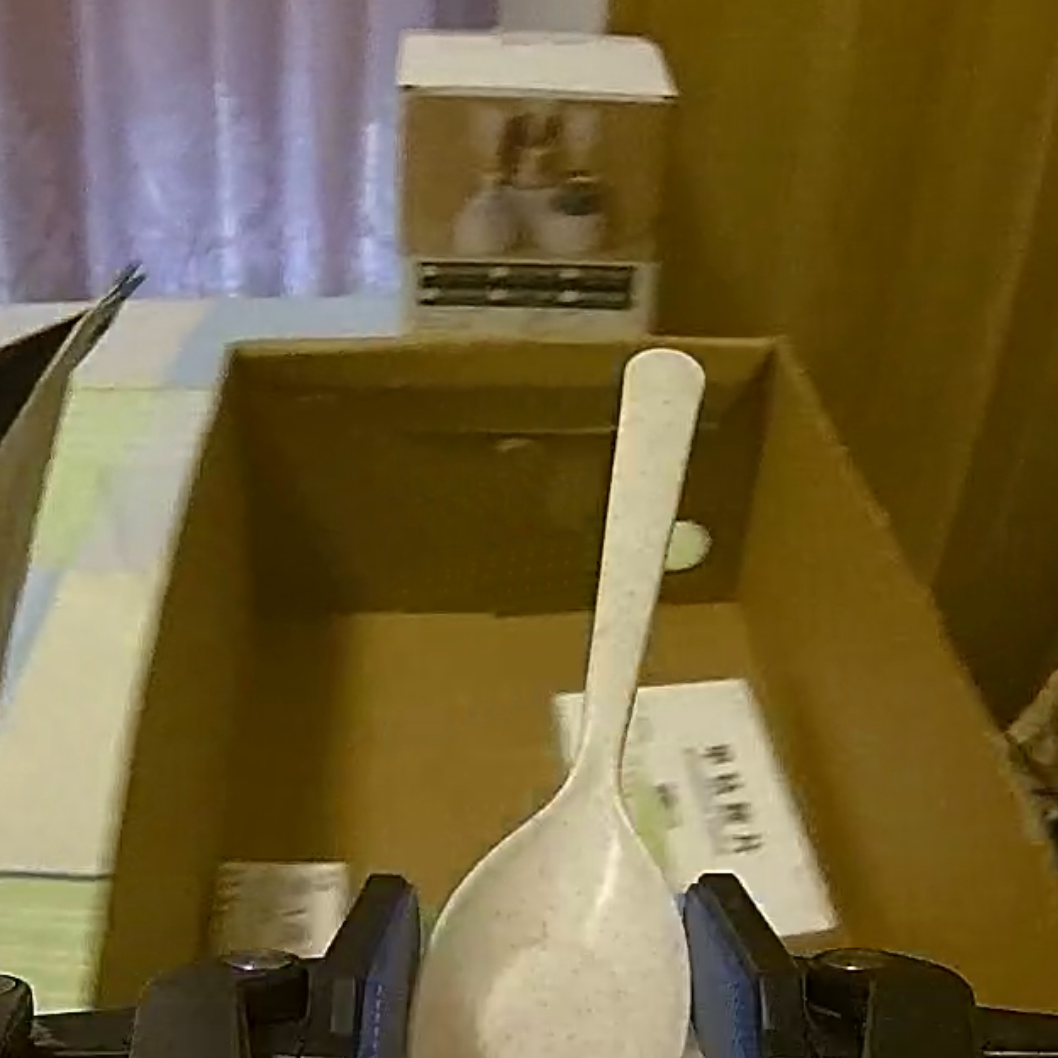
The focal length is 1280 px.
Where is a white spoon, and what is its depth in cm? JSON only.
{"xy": [551, 985], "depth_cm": 14.0}
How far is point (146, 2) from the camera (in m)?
1.391
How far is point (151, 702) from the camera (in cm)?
30.9
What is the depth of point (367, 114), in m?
1.502
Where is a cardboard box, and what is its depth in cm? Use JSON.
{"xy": [533, 144], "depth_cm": 57.4}
